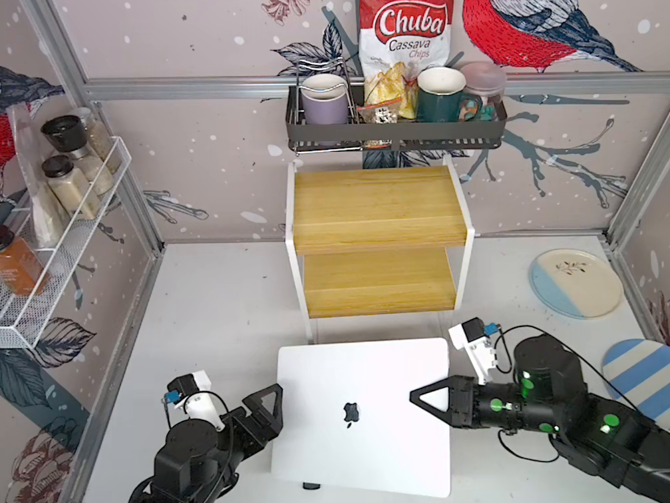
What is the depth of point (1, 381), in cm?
75.6
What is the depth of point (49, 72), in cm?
89.0
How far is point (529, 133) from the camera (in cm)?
108.8
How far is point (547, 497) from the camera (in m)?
0.835
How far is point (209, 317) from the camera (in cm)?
109.2
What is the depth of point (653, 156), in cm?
108.0
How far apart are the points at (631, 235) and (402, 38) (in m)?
0.796
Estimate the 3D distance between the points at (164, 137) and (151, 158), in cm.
6.3
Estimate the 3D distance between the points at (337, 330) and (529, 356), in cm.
54.4
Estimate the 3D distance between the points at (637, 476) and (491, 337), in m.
0.237
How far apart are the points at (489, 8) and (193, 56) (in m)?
0.563
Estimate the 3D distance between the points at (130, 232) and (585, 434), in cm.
107.7
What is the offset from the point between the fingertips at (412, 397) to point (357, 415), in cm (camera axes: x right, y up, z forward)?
-7.9, -3.8, 4.3
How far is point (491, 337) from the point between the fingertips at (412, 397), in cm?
14.1
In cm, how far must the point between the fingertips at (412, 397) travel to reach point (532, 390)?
18.5
